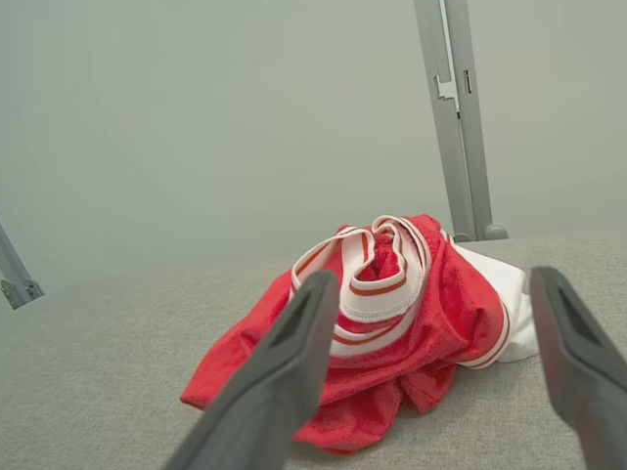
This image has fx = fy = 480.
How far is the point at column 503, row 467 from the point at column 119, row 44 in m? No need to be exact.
0.91
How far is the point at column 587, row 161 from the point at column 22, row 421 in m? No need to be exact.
0.75
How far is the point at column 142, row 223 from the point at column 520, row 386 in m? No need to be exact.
0.92
